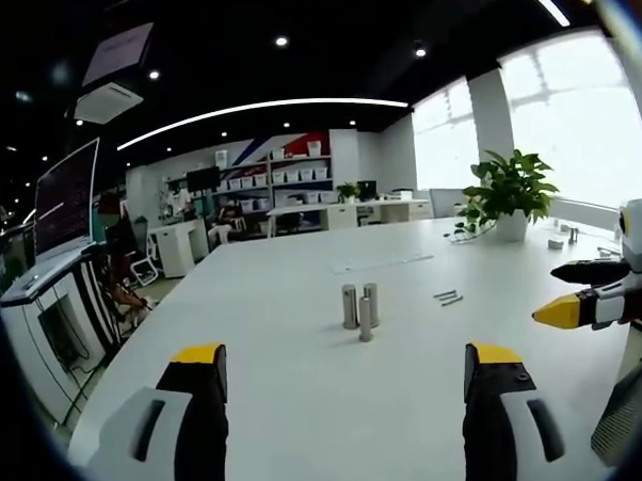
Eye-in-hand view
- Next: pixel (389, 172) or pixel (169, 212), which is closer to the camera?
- Pixel (169, 212).
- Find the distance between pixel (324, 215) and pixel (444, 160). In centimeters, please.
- About 239 cm.
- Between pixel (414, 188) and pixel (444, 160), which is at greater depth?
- Pixel (414, 188).
